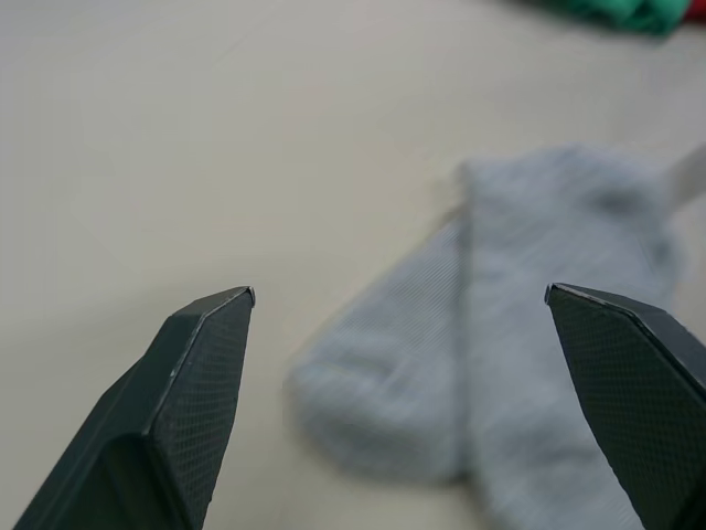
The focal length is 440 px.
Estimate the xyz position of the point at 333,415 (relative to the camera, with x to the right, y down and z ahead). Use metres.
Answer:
(-0.007, 0.053, 0.151)

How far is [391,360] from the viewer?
0.549 ft

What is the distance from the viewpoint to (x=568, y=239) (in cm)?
20.4

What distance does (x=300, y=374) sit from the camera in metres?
0.161

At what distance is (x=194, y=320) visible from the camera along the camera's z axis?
0.073 meters

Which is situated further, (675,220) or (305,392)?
(675,220)

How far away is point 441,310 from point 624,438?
0.111 meters

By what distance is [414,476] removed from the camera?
5.52 inches

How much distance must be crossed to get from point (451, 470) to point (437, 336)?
0.051 meters

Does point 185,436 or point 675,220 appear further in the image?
point 675,220

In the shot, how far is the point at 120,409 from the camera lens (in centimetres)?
5.8

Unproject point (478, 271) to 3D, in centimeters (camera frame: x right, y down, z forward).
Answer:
(5.7, 0.3, 19.6)

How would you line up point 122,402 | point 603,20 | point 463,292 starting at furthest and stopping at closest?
point 603,20
point 463,292
point 122,402

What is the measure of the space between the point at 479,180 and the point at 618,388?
0.572 feet

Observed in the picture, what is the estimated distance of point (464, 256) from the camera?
201mm

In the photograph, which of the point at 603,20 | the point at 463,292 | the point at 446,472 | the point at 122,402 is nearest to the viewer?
the point at 122,402

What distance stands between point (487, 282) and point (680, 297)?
0.294ft

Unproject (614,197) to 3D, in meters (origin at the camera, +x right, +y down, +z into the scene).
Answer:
(0.131, -0.033, 0.215)

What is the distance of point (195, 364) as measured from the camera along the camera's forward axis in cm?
6.8

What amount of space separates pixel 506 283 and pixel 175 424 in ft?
0.531

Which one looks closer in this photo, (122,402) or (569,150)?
(122,402)

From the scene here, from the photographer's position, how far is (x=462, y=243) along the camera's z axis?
20.6 cm

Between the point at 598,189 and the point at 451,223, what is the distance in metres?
0.077
